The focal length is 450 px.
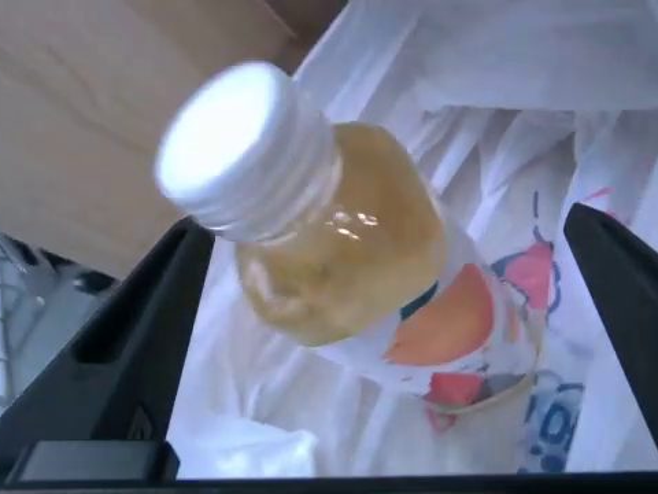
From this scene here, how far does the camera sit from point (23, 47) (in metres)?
0.393

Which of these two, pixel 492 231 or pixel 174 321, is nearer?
pixel 174 321

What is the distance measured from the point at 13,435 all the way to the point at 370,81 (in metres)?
0.227

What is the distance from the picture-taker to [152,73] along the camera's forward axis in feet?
1.464

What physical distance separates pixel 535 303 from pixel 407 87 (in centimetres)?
13.9

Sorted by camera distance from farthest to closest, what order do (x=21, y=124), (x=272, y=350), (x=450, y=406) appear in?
1. (x=21, y=124)
2. (x=272, y=350)
3. (x=450, y=406)

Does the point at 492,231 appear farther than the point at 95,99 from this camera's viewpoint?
No

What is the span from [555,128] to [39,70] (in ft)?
1.386

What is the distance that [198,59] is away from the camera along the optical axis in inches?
18.02

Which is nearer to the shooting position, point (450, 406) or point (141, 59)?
point (450, 406)

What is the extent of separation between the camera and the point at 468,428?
20.7 centimetres

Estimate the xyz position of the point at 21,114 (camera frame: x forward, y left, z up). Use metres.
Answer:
(0.413, 0.275, 0.119)

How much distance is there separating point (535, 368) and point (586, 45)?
14.0 centimetres

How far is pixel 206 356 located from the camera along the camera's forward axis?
25.8 centimetres

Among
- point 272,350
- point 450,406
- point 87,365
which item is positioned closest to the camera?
point 87,365

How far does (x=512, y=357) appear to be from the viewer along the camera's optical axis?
18.8 centimetres

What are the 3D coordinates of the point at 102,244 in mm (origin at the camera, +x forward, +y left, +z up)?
(501, 246, 3)

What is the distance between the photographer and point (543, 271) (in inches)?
8.33

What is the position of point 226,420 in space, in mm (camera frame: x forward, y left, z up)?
(246, 55, -94)

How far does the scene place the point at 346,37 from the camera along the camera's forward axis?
23.3 centimetres

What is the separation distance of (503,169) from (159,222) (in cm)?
39.2

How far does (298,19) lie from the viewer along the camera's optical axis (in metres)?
0.469

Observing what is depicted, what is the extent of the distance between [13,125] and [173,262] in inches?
16.40
